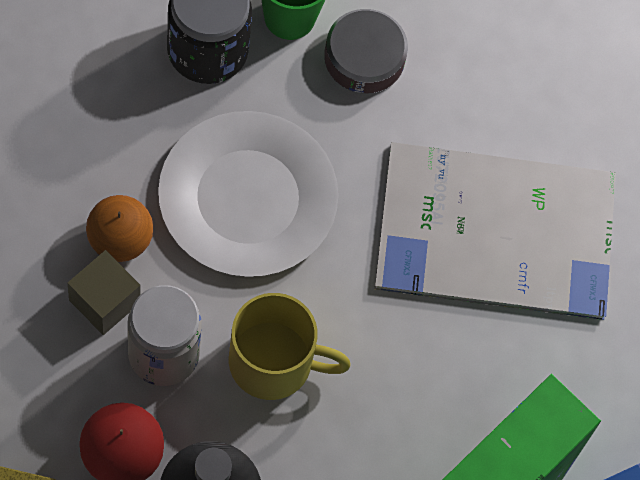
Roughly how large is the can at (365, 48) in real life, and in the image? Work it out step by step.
Physical span ≈ 8.8 cm
Opposite edges: (355, 91), (375, 10)
Span in pixels = √((375 − 355)² + (91 − 10)²) = 83 px
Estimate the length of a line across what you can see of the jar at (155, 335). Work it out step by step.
Physical span ≈ 6.8 cm
Opposite edges: (128, 335), (200, 335)
Span in pixels = 200 − 128 = 72 px
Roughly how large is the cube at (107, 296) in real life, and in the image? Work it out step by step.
Physical span ≈ 6.2 cm
Opposite edges: (83, 270), (125, 314)
Span in pixels = √((125 − 83)² + (314 − 270)²) = 61 px
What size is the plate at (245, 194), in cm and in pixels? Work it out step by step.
Physical span ≈ 18.0 cm
Opposite edges: (159, 194), (337, 194)
Span in pixels = 337 − 159 = 178 px
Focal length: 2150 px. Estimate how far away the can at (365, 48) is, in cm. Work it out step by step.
Distance from the camera = focal length × physical span ÷ span in pixels = 2150 × 8.8 ÷ 83 = 228.0 cm
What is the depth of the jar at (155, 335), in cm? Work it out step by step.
Distance from the camera = focal length × physical span ÷ span in pixels = 2150 × 6.8 ÷ 72 = 203.1 cm
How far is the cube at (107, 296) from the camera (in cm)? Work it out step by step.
Distance from the camera = focal length × physical span ÷ span in pixels = 2150 × 6.2 ÷ 61 = 218.5 cm
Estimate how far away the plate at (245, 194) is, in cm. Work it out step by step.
Distance from the camera = focal length × physical span ÷ span in pixels = 2150 × 18.0 ÷ 178 = 217.4 cm
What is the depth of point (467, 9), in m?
2.289
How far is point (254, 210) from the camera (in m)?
2.179
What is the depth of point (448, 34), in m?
2.276
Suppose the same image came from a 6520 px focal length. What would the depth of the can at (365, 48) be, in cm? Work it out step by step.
Distance from the camera = focal length × physical span ÷ span in pixels = 6520 × 8.8 ÷ 83 = 691.3 cm
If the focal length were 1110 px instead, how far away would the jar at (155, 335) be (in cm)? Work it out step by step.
Distance from the camera = focal length × physical span ÷ span in pixels = 1110 × 6.8 ÷ 72 = 104.8 cm
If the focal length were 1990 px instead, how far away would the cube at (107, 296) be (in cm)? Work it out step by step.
Distance from the camera = focal length × physical span ÷ span in pixels = 1990 × 6.2 ÷ 61 = 202.3 cm
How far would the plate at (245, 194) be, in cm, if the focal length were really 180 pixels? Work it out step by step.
Distance from the camera = focal length × physical span ÷ span in pixels = 180 × 18.0 ÷ 178 = 18.2 cm
